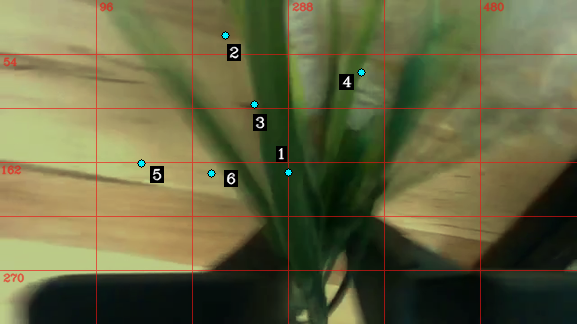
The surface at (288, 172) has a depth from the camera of 9.2cm.
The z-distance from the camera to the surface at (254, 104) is 8.6cm.
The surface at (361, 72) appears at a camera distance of 7.9cm.
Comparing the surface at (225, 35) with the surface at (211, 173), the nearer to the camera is the surface at (225, 35).
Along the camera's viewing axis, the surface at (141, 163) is 10.4cm out.
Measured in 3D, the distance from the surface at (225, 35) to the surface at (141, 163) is 5.7cm.
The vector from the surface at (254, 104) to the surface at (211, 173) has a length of 3.1cm.
